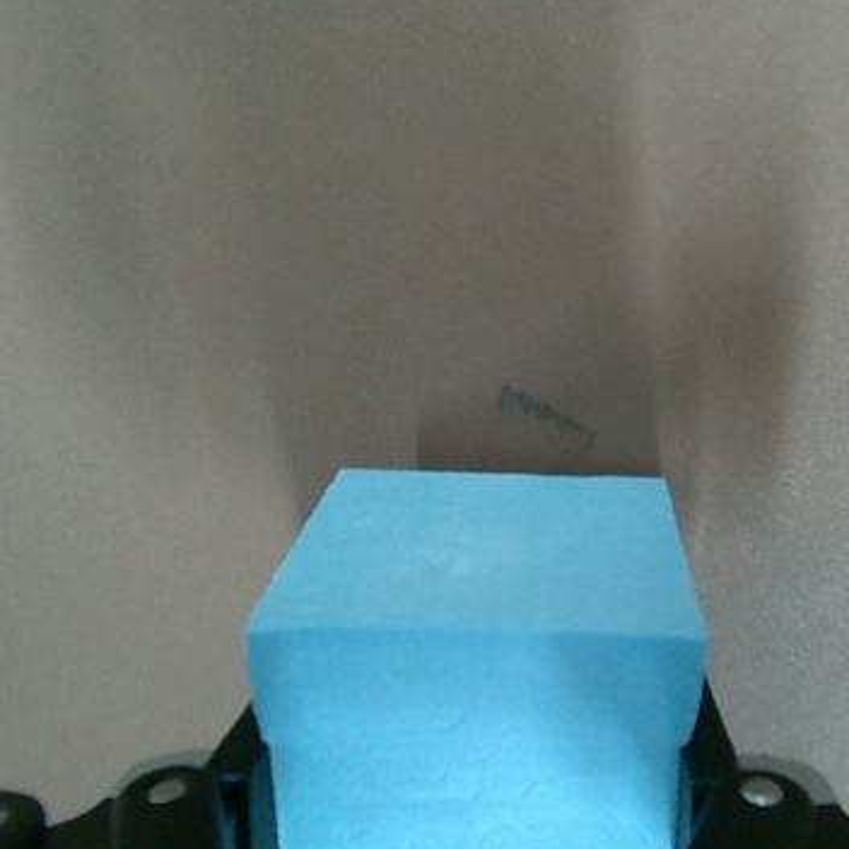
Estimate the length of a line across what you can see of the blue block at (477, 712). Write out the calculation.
Actual span ≈ 5.6 cm
Edges: (256, 712), (695, 712)
Apparent span = 695 - 256 = 439 px
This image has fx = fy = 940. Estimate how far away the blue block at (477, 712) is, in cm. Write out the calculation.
Distance = focal length · actual span / apparent span = 940 · 5.6 / 439 = 12.0 cm
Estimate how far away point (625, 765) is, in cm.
12.1
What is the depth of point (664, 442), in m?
0.177
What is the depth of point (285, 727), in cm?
12.0
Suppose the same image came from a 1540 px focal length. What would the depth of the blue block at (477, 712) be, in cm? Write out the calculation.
Distance = focal length · actual span / apparent span = 1540 · 5.6 / 439 = 19.6 cm
